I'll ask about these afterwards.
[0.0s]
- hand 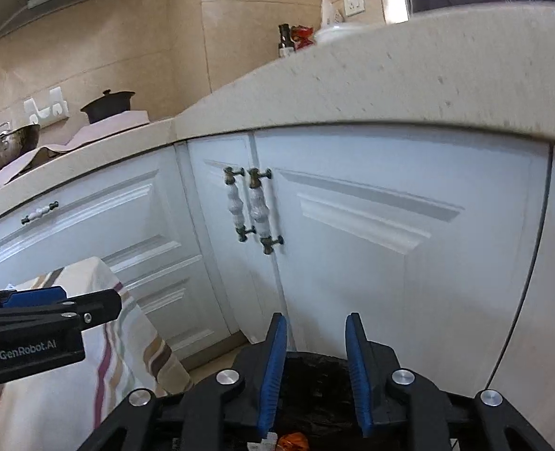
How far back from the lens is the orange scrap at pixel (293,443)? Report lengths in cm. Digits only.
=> 32.8
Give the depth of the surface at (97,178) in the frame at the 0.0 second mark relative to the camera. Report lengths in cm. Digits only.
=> 62.2
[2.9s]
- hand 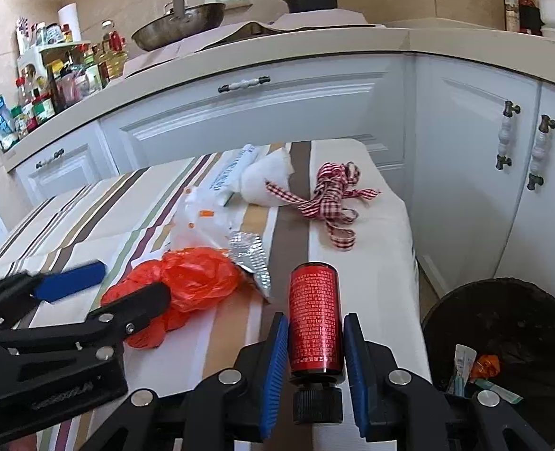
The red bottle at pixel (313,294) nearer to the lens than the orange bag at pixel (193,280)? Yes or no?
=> Yes
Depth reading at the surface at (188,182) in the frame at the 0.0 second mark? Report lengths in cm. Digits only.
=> 75.3
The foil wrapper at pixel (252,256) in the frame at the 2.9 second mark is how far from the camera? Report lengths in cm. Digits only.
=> 20.3
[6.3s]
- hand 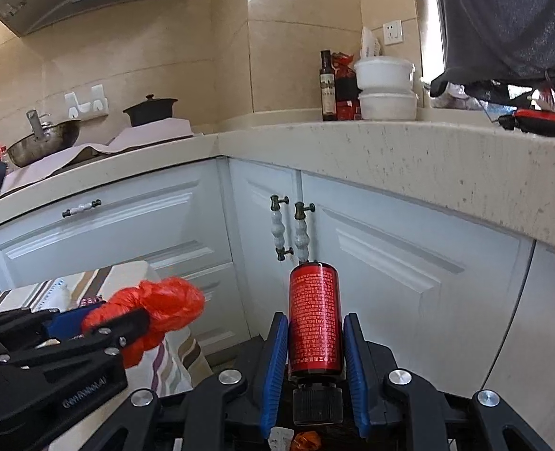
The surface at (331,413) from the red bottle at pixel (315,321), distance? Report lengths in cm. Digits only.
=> 3.9
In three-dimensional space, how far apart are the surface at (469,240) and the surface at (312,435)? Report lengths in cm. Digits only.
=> 39.6
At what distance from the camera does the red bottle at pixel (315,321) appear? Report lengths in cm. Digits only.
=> 11.5
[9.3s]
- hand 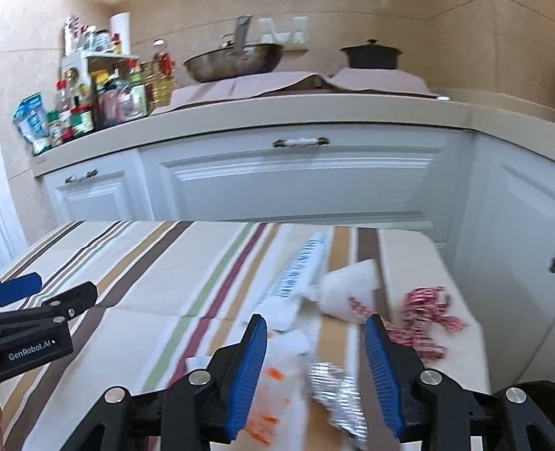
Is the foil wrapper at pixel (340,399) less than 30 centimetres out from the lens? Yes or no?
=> Yes
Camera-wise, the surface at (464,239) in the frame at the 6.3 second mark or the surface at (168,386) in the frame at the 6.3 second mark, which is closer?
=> surface at (464,239) in the frame at the 6.3 second mark
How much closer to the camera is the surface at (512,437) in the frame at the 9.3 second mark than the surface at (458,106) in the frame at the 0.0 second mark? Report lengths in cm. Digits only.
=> 7.5
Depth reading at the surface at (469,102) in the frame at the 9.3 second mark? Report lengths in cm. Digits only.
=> 70.9
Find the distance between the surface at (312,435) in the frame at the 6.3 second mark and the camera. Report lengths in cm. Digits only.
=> 38.8
